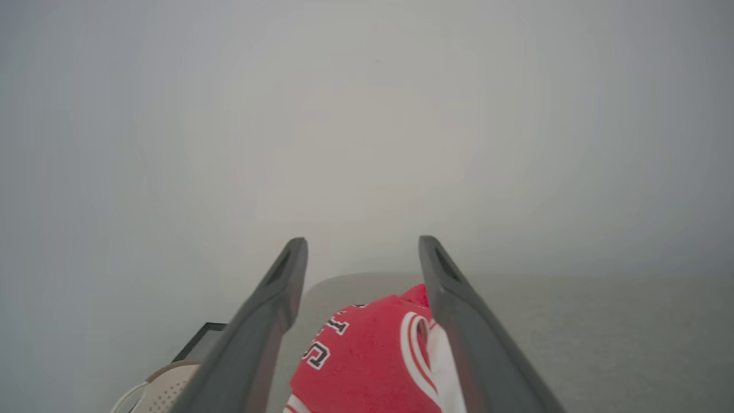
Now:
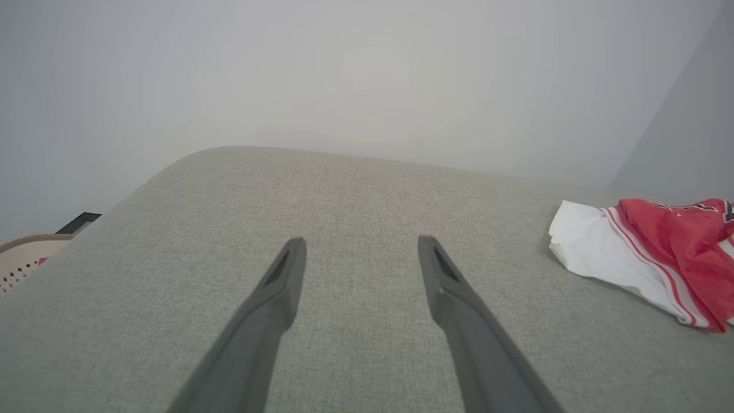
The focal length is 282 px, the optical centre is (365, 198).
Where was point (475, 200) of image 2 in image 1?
[637, 342]
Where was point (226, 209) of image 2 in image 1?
hidden
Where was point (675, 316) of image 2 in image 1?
out of view
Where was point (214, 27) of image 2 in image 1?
[331, 165]
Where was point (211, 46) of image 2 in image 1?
[329, 180]
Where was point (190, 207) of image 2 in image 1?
hidden
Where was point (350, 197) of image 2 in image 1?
hidden
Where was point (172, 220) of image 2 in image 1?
hidden
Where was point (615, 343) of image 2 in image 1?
out of view
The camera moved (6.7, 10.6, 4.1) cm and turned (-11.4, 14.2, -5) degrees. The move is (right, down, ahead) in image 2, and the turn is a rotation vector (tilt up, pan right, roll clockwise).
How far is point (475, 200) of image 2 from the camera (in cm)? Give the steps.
Same point in image 1: (637, 342)
Lens distortion: too large to triangulate
Depth ≈ 32.9 cm
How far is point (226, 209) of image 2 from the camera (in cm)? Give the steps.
Same point in image 1: hidden, so can't triangulate
Depth ≈ 31.2 cm
